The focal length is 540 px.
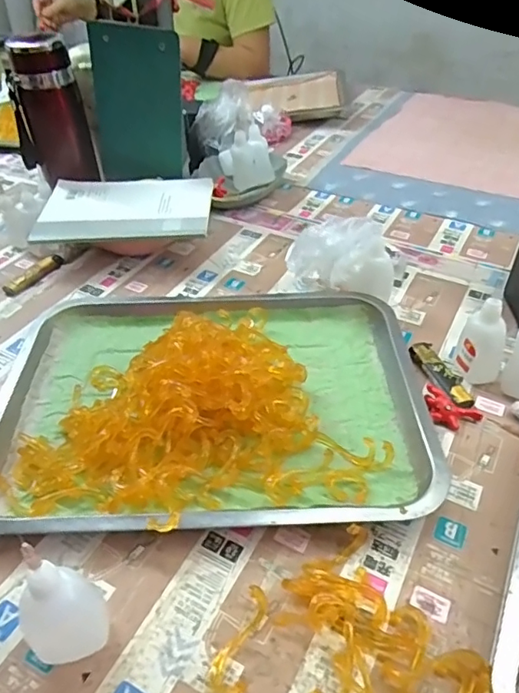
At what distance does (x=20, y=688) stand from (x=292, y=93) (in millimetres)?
1105

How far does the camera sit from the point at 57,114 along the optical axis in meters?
0.679

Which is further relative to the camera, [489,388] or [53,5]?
[53,5]

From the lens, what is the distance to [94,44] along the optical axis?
0.648 metres

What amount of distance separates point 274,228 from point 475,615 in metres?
0.498

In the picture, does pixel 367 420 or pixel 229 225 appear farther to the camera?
pixel 229 225

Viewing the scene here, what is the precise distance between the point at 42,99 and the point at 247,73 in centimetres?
76.2

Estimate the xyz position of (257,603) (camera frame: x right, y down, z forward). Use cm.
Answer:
(-0.1, 15.9, 33.7)

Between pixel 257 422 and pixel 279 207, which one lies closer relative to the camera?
pixel 257 422

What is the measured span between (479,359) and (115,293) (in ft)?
1.249

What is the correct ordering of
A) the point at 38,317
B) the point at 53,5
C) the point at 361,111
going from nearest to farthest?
1. the point at 38,317
2. the point at 361,111
3. the point at 53,5

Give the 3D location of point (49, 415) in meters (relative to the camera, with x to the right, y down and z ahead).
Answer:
(-0.179, 0.058, 0.462)

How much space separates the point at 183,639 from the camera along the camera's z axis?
32.4 centimetres

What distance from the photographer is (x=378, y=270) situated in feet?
1.757

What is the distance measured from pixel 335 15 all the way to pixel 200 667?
223.0 cm

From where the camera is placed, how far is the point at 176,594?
1.130 feet

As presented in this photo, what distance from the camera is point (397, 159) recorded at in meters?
0.842

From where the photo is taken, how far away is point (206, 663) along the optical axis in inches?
12.38

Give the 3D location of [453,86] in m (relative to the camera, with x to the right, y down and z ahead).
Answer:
(0.668, -0.896, 1.871)

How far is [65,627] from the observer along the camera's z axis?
0.292 m

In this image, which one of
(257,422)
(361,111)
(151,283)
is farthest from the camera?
(361,111)

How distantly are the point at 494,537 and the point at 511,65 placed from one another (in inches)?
72.06

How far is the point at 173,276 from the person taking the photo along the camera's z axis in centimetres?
62.7
